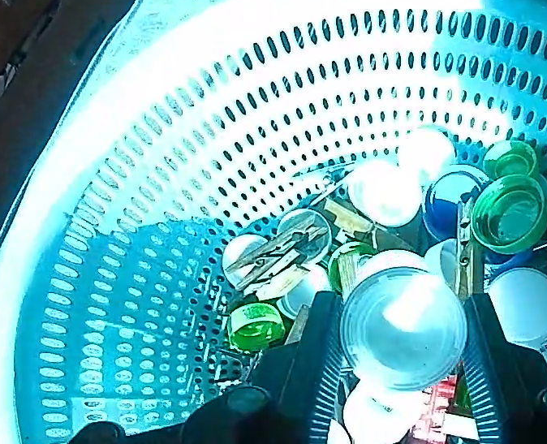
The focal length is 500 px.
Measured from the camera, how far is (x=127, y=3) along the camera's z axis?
0.914m

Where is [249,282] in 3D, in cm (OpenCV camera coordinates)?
(-1.4, 3.3, 26.8)

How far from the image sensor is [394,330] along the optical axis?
0.117 m

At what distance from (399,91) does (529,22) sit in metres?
0.073

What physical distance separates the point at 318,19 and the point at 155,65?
0.252 feet

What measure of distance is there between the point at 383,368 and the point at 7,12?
884 millimetres

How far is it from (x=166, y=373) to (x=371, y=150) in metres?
0.170

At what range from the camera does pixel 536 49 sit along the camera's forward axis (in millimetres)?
196

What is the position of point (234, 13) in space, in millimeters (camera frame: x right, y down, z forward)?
(-21, -91, 207)

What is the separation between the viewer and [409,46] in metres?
0.216

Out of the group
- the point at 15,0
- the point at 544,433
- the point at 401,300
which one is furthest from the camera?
the point at 15,0

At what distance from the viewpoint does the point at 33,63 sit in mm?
809

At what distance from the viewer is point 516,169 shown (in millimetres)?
230

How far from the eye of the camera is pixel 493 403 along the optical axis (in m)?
0.080

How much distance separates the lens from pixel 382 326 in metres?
0.118

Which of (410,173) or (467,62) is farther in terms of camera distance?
(410,173)

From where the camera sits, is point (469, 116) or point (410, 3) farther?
point (469, 116)
